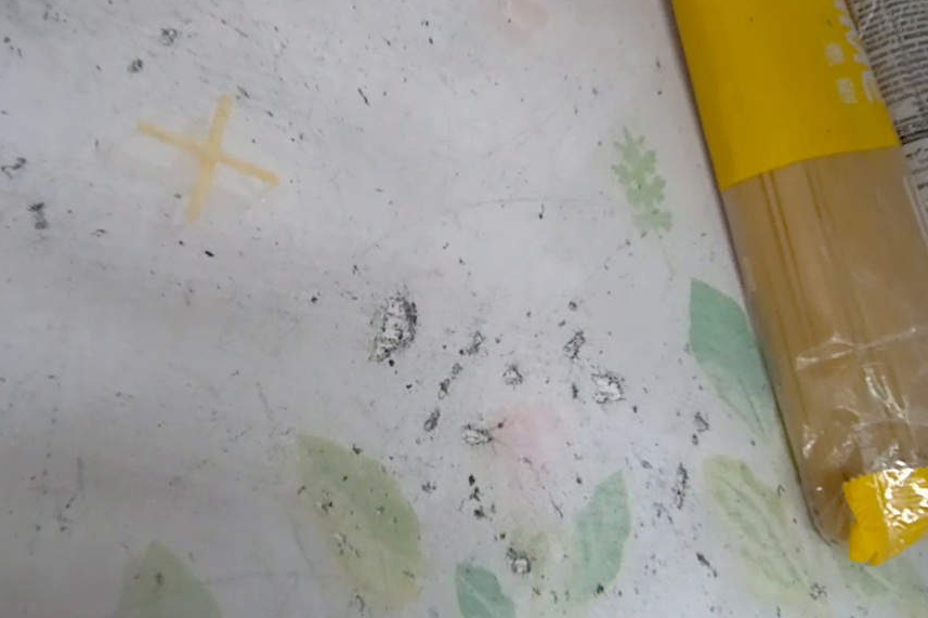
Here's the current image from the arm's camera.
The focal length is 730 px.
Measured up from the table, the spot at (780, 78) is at 2.8 cm.
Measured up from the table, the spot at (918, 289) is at 3.4 cm.
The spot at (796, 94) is 3.0 cm above the table.
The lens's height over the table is 16.6 cm.
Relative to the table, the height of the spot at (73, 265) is 0.0 cm.
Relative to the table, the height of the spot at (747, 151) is 1.9 cm.
